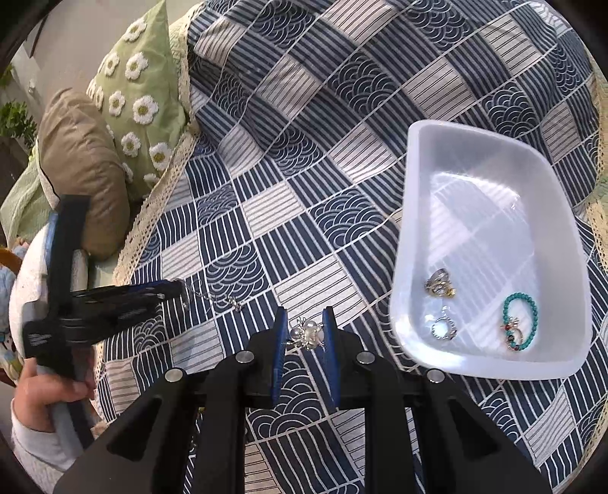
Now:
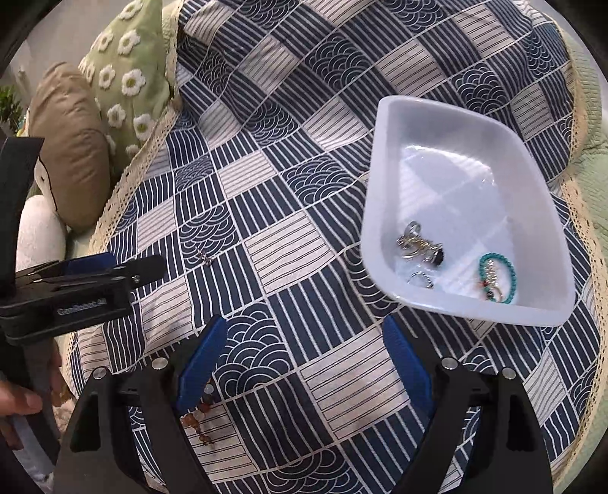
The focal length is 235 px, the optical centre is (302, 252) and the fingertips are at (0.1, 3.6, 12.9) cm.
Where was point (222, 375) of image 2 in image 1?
[255, 418]
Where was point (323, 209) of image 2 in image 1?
[354, 253]
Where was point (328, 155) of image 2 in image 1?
[356, 189]
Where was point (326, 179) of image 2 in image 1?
[356, 217]
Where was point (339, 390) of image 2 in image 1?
[365, 436]
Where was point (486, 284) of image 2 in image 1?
[508, 328]
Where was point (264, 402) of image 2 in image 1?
[296, 445]
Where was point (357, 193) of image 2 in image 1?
[389, 236]
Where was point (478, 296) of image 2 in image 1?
[501, 342]
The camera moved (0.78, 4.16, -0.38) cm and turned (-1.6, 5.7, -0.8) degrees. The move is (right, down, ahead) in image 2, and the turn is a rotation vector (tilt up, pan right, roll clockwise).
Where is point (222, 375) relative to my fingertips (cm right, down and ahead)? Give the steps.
Match in image 1: (255, 418)
Lens distortion: too large to triangulate
Estimated depth ≈ 17.9 cm
Right of the camera ≈ -7.1 cm
Down from the camera ≈ 10.9 cm
Offset = (right, down, depth) − fingertips = (-7.1, 10.9, 17.9) − (0.1, 3.6, 12.9) = (-7.2, 7.3, 5.0) cm
Would closing now pinch that exact spot? no
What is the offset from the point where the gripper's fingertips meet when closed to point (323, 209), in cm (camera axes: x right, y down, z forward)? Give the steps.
Match in image 1: (354, 253)
Lens distortion: small
Corrected for the turn = (354, 253) rotated by (1.6, -5.7, 0.8) degrees = (330, 247)
Parallax in y = 247 − 209 = 38 px
Pixels from centre = 247 − 252 = -5 px
Depth = (focal length × move down − pixels from centre × move ahead) ÷ parallax = (235 × 4.16 − (-5) × (-0.38)) ÷ 38 = (977.6 − 1.9) ÷ 38 = 975.7 ÷ 38 = 25.7 cm
Right of the camera = (x − centre x) × depth ÷ focal length = (323 − 302) × 25.7 ÷ 235 = 2.3 cm
Down from the camera = (y − centre y) × depth ÷ focal length = (209 − 252) × 25.7 ÷ 235 = -4.7 cm
Offset = (right, down, depth) − fingertips = (2.3, -4.7, 25.7) − (0.1, 3.6, 12.9) = (2.2, -8.3, 12.8) cm
Would closing now pinch that exact spot? no
